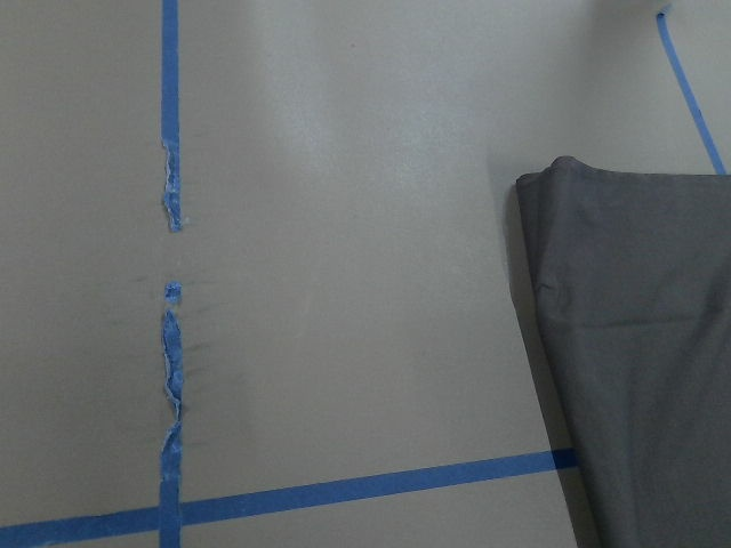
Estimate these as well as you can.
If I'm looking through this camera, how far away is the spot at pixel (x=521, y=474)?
285mm

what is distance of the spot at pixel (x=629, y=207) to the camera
368mm

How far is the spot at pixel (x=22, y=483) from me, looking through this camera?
235mm

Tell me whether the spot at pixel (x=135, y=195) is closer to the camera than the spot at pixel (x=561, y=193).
Yep

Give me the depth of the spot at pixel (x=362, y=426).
277mm

